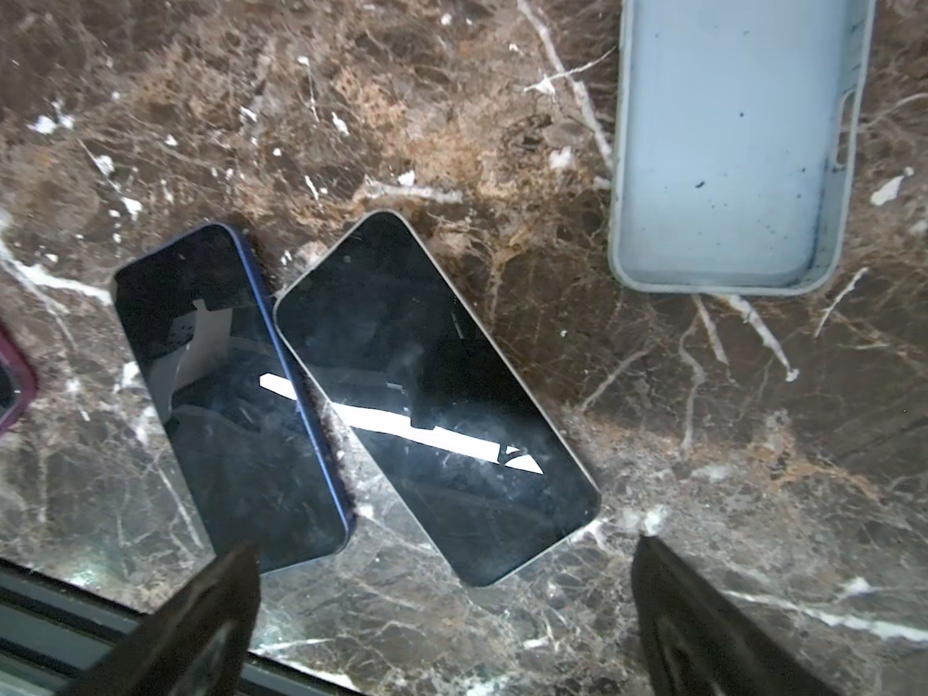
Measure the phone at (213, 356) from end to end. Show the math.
Actual size ~ 14.5 cm
Edge pixels: (168, 242), (297, 563)
Size in pixels = sqrt((297 - 168)**2 + (563 - 242)**2) = 346 px
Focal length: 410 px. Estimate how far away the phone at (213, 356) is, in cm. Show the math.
Depth = focal length * actual size / size in pixels = 410 * 14.5 / 346 = 17.2 cm
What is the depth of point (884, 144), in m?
0.14
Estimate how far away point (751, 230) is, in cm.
14.7
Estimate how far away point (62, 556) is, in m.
0.22
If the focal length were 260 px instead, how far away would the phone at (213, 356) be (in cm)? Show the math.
Depth = focal length * actual size / size in pixels = 260 * 14.5 / 346 = 10.9 cm
